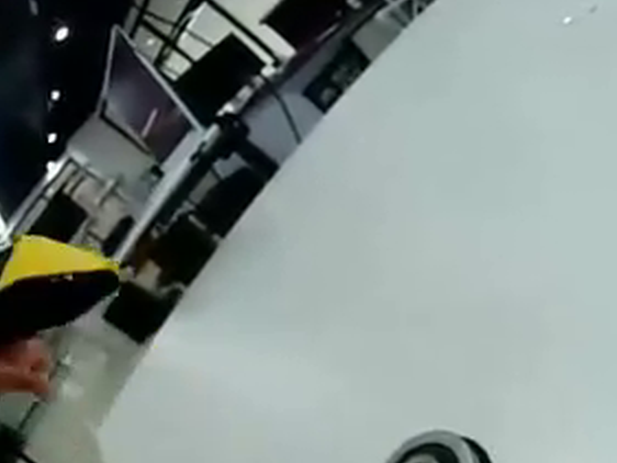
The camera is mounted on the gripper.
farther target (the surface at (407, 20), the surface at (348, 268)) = the surface at (407, 20)
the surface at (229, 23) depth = 3.9 metres
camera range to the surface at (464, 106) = 0.4 metres
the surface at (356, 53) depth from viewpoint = 2.2 metres
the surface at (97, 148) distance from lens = 5.3 metres
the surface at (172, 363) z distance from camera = 0.5 metres
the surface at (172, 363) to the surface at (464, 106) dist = 0.4 metres
